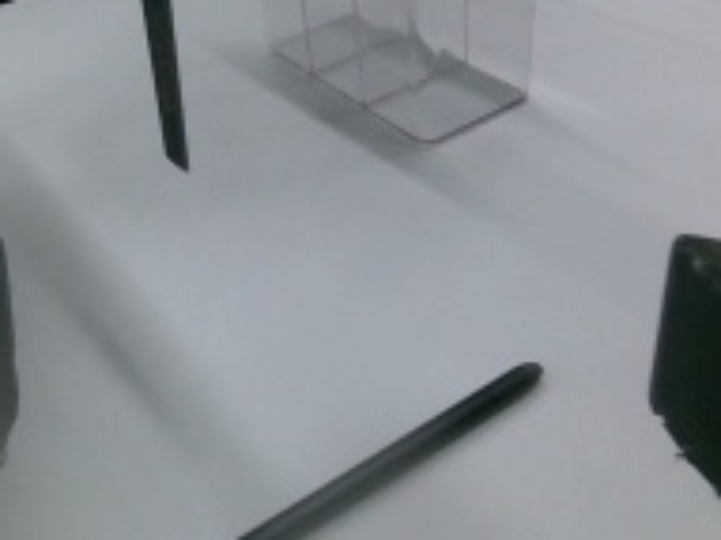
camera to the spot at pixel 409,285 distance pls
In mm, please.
Looks like 274 millimetres.
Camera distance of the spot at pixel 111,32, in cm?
It's 44.6 centimetres away.
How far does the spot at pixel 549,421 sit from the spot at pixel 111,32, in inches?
Looks like 13.3 inches.
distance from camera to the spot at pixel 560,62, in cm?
37.4 centimetres or so.
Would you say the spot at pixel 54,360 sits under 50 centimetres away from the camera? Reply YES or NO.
YES
